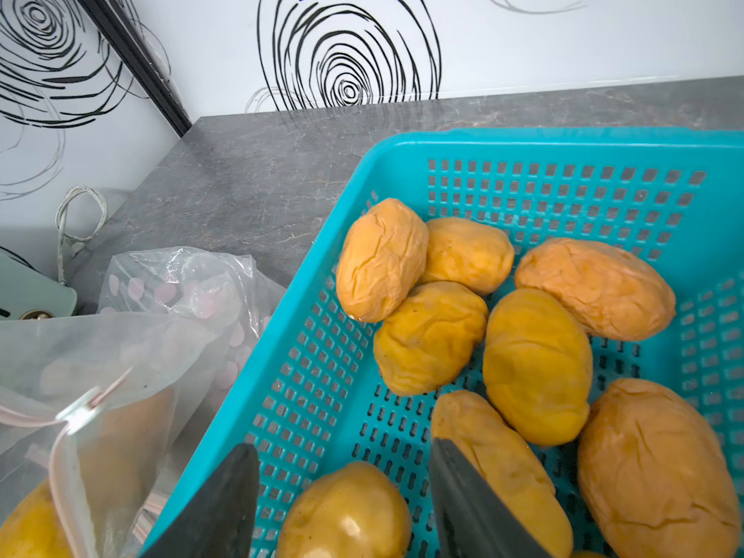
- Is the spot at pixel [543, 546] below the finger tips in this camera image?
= yes
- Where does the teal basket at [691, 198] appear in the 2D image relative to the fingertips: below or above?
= above
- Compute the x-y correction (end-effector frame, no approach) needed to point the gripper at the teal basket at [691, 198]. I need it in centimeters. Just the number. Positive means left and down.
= -21, -4
